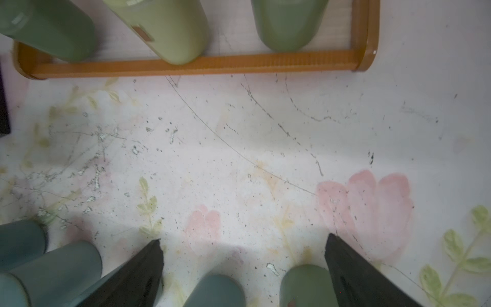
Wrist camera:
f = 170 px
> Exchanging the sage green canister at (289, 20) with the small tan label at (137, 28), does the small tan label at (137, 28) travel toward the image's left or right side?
right
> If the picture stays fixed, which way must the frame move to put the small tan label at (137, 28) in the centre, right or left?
left
